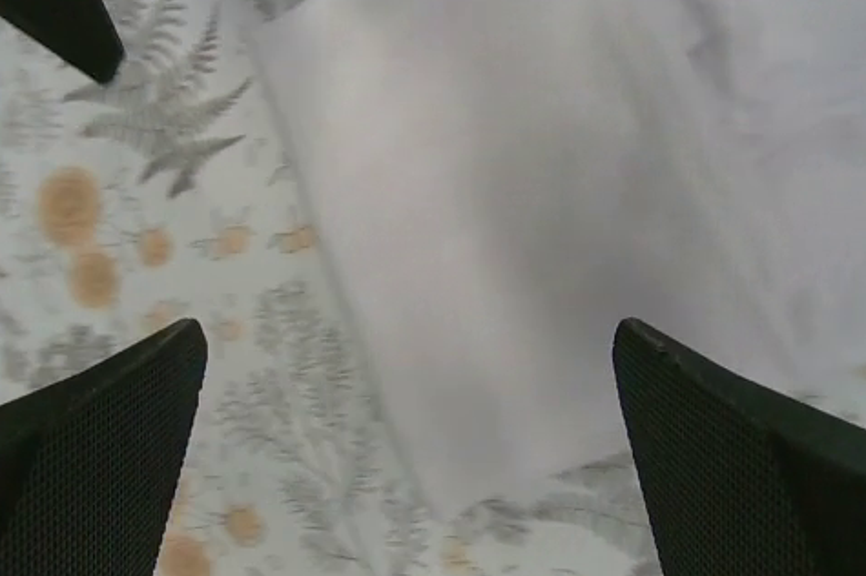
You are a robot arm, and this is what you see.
If I'm looking through this camera, how far away is the floral cloth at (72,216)?
Answer:
14 inches from the camera.
The floral cloth, relative to the gripper: left side or right side?
Answer:
Left, judging by the image.
